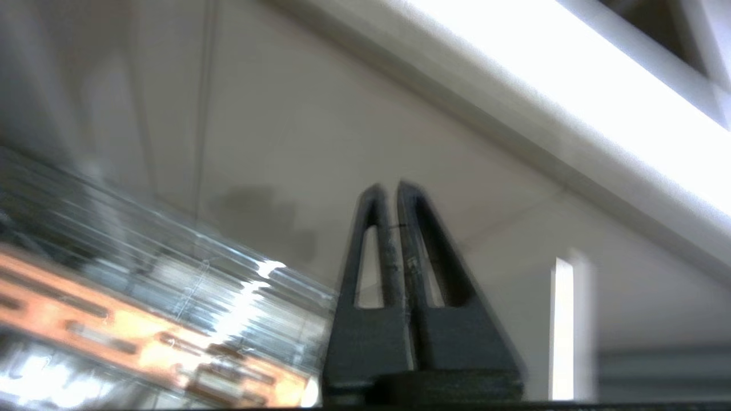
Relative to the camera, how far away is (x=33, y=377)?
36.9 cm

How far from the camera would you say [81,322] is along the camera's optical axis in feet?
1.08

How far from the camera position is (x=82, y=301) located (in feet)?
1.10

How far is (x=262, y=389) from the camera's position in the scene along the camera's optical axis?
1.189 ft

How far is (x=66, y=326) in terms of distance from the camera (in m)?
0.32

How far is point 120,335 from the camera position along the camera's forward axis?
0.34 m

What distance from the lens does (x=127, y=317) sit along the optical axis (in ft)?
1.13

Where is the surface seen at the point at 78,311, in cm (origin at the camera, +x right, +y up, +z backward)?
(-25.6, -9.2, -33.1)

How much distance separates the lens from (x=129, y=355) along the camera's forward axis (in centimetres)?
33.3

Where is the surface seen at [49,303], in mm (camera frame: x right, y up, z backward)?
(-277, -83, -326)

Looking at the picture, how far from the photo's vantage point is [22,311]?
0.32m
